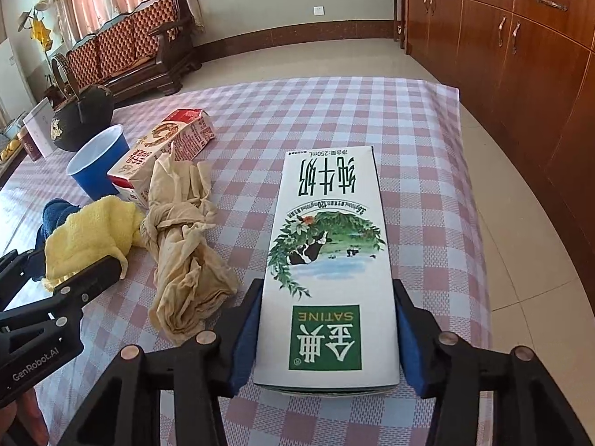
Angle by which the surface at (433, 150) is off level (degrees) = 0
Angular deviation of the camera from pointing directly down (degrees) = 40
